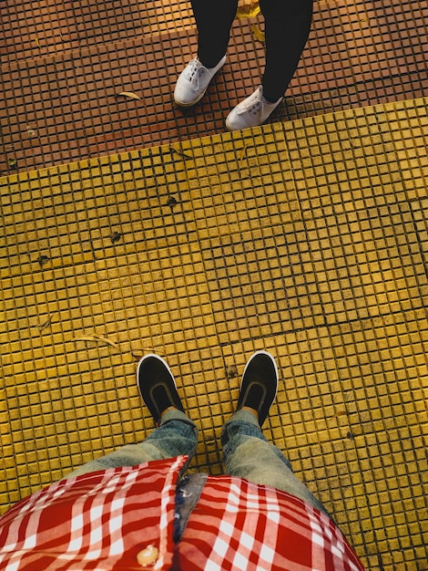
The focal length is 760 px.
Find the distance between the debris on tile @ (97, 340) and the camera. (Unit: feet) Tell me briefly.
Depth: 7.6 ft.
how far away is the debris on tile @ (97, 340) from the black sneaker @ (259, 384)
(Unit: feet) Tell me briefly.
Around 1.7 ft, point to point.
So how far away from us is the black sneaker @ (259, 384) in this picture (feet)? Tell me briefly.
About 7.3 ft from the camera.
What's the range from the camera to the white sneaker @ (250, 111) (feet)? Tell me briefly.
Approximately 7.6 ft.
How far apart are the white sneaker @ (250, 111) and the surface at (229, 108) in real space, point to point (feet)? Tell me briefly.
My estimate is 0.4 ft.
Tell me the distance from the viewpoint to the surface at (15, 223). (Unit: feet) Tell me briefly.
Looks like 7.7 ft.
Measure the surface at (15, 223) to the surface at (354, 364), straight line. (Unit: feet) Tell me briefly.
Roughly 3.7 ft in a straight line.
